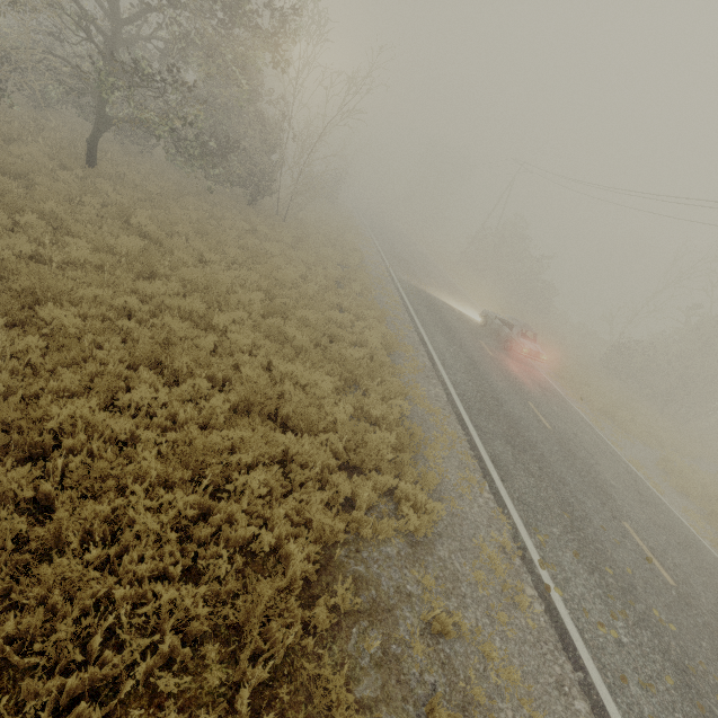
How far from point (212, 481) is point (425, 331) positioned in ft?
37.8

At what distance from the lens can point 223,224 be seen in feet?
50.6

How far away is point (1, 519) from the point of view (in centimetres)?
380

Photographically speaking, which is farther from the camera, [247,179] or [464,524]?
[247,179]

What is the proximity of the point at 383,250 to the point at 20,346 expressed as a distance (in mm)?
25122

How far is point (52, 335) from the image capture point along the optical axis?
6.33 meters

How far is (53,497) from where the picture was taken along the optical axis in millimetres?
4236

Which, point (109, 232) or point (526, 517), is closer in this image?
point (526, 517)

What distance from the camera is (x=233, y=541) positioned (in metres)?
4.71

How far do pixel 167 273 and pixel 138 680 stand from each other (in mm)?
8818

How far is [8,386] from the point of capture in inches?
204

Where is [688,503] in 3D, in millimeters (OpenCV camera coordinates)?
(11431, 5003, 12533)

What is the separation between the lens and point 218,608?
3902mm

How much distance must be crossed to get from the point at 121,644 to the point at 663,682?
753 centimetres

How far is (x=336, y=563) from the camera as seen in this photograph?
5196 mm

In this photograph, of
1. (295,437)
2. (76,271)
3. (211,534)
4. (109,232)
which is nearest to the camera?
(211,534)

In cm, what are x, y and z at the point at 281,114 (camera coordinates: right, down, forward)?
(-402, -1267, 1868)

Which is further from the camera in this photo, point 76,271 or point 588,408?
point 588,408

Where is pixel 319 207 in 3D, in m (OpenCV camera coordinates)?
(-3.43, -13.19, 31.48)

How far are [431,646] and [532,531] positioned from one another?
363 cm

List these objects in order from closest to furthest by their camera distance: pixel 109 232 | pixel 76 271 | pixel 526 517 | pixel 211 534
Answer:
pixel 211 534, pixel 526 517, pixel 76 271, pixel 109 232

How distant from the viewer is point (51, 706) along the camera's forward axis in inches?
118
